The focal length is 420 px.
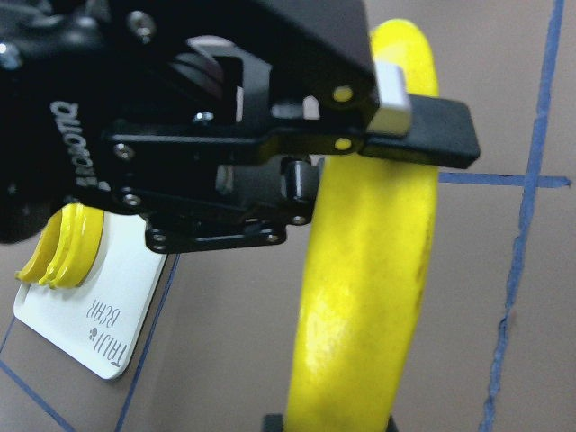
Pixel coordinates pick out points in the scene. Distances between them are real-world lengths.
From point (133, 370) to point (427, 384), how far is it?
376mm

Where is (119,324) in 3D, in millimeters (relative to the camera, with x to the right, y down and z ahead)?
(-236, 153, 579)

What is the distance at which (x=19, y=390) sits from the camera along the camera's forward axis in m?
0.672

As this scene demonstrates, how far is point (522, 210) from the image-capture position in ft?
1.095

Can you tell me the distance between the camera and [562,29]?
1.196 ft

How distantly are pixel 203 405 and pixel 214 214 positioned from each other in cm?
37.1

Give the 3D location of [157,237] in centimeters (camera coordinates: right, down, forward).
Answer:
(-5.4, 0.9, 17.1)

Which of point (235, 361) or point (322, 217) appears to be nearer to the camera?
point (322, 217)

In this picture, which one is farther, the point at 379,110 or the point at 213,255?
the point at 213,255

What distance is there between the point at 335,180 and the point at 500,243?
257mm

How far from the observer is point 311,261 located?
13.5cm

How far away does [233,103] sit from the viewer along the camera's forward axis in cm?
11.6

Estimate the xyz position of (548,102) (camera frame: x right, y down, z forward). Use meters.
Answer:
(0.219, -0.095, 0.351)

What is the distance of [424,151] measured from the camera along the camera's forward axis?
0.391 feet

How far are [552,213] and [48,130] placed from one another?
340 millimetres

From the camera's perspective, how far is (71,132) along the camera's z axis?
0.379 feet

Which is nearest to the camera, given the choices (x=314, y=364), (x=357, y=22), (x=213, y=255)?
(x=357, y=22)

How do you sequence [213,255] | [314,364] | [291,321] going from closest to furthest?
[314,364] < [291,321] < [213,255]

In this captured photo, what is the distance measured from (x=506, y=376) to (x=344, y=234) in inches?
9.84

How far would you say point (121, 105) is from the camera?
0.108m

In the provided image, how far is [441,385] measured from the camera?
0.324 meters

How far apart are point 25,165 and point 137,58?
50mm

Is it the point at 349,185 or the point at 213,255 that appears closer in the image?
the point at 349,185
